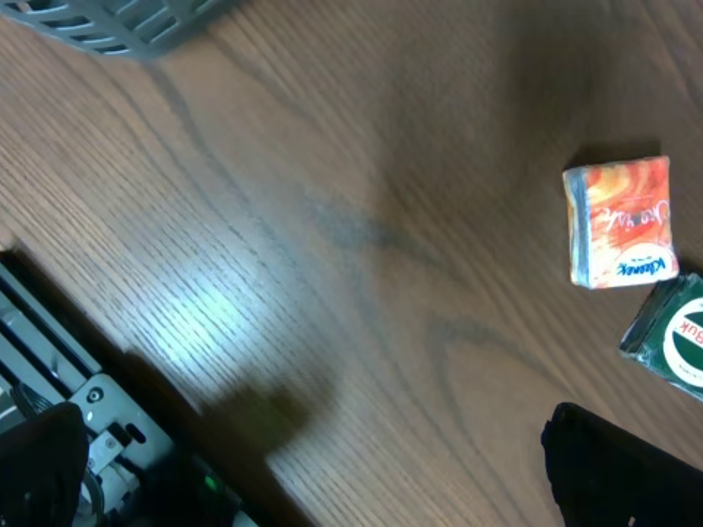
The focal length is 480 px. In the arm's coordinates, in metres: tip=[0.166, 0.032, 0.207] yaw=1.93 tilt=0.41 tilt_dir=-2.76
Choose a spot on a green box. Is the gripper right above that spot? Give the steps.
Green box: pixel (699, 335)
Spot straight below the gripper: (313, 299)
Offset right in the picture ≈ 0.232 m
Offset up in the picture ≈ -0.017 m
Picture right, in the arm's axes = (cos(yaw), sin(yaw)) = (cos(1.93), sin(1.93)) = (-0.352, 0.936)
Picture up, in the arm's axes = (-sin(yaw), cos(yaw)) = (-0.936, -0.352)
Move = offset right × picture right + offset up × picture up = 0.232 × (-0.352, 0.936) + (-0.017) × (-0.936, -0.352) = (-0.066, 0.223) m
Goal = tip + move = (0.166, 0.032) + (-0.066, 0.223) = (0.100, 0.255) m
Length of the move = √((-0.066)² + 0.223²) = 0.233 m
Lined up (within 0.02 m)? 0.233 ≥ 0.02, so no
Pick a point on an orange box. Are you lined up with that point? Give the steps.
Orange box: pixel (618, 192)
Spot straight below the gripper: (313, 299)
Offset right in the picture ≈ 0.176 m
Offset up in the picture ≈ 0.067 m
Picture right, in the arm's axes = (cos(yaw), sin(yaw)) = (cos(1.93), sin(1.93)) = (-0.352, 0.936)
Picture up, in the arm's axes = (-sin(yaw), cos(yaw)) = (-0.936, -0.352)
Move = offset right × picture right + offset up × picture up = 0.176 × (-0.352, 0.936) + 0.067 × (-0.936, -0.352) = (-0.125, 0.141) m
Goal = tip + move = (0.166, 0.032) + (-0.125, 0.141) = (0.041, 0.173) m
Length of the move = √((-0.125)² + 0.141²) = 0.188 m
Lined up (within 0.02 m)? 0.188 ≥ 0.02, so no
